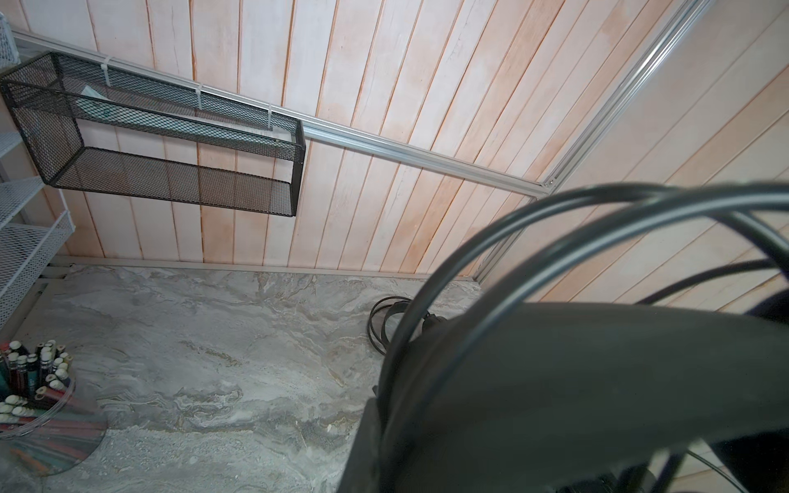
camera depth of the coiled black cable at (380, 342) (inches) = 27.6
